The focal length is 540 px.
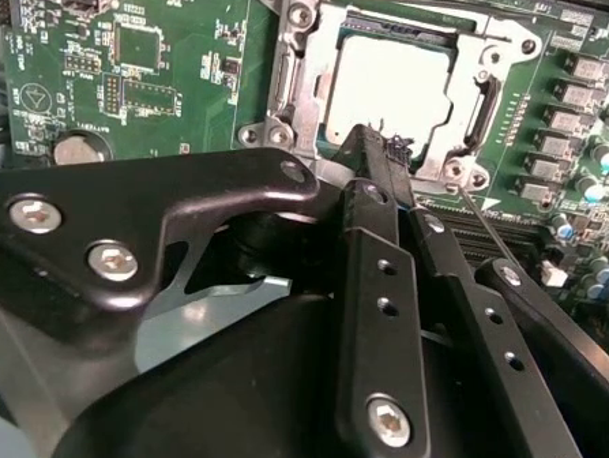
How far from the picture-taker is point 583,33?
0.594ft

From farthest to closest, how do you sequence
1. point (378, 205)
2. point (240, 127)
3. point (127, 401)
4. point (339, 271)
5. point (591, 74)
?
point (240, 127), point (591, 74), point (378, 205), point (339, 271), point (127, 401)

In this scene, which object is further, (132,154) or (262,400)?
(132,154)

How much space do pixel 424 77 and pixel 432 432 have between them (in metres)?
0.142

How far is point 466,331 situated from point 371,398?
2.9cm

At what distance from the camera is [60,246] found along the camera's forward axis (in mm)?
73

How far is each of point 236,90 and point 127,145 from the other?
0.052 m

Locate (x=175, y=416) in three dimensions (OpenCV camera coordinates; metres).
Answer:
(-0.015, 0.022, 0.065)

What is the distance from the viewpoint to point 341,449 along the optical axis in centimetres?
6.4

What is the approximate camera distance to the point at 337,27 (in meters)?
0.180

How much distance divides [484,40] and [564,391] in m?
0.125

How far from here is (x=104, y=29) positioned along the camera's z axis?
0.195 m

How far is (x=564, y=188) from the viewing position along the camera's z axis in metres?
0.216

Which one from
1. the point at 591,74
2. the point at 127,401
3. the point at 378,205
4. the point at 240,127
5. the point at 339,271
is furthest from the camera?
the point at 240,127

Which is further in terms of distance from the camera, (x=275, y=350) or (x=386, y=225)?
(x=386, y=225)

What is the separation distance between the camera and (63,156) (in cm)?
22.0

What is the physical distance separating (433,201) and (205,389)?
17.1cm

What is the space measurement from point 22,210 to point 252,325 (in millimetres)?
36

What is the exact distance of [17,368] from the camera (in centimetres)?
7.3

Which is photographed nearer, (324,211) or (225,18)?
(324,211)

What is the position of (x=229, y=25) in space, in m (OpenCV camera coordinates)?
(-0.027, -0.073, 0.190)

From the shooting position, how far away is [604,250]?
231mm

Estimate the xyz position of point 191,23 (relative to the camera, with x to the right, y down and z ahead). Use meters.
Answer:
(-0.041, -0.074, 0.191)
